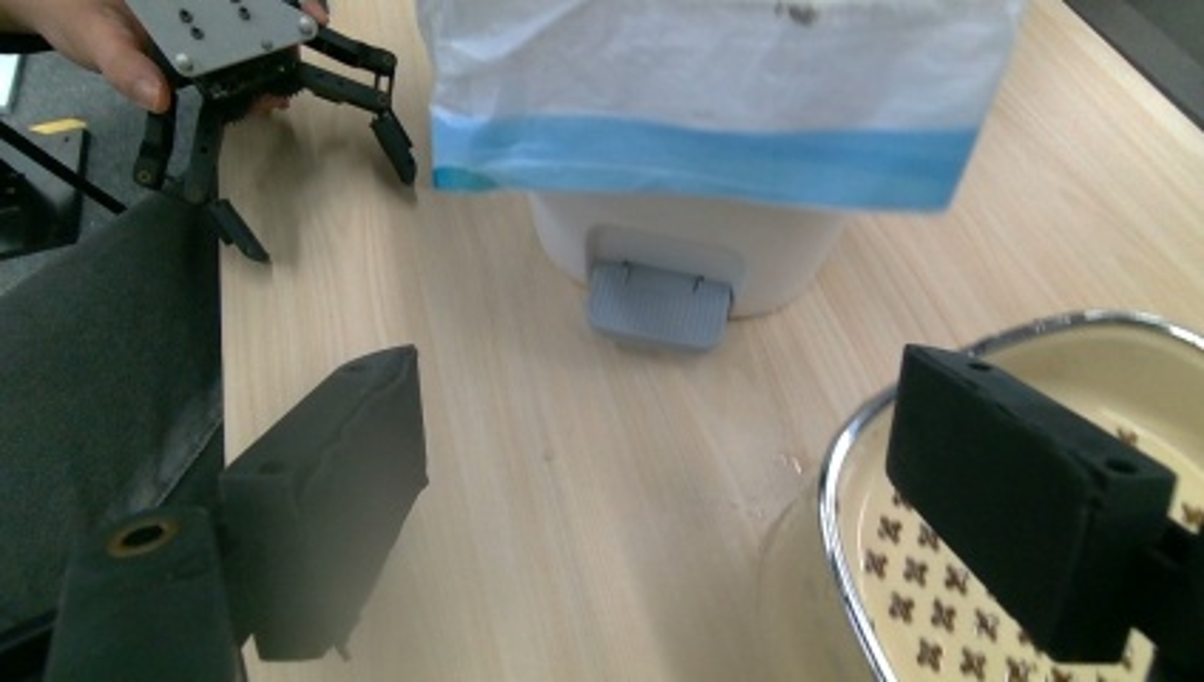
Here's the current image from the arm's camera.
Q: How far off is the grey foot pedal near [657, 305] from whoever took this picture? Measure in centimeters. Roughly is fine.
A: about 30 centimeters
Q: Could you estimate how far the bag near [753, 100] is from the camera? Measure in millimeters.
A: about 145 millimeters
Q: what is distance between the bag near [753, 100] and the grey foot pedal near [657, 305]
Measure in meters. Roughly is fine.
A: about 0.16 meters
